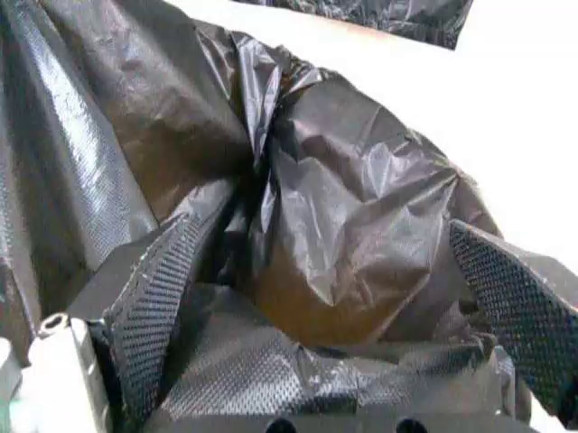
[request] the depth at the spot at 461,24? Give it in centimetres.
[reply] 35.9 centimeters
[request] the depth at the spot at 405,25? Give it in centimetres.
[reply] 37.7 centimeters
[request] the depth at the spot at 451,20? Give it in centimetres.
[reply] 36.1 centimeters
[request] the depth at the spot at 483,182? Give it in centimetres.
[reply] 43.3 centimeters
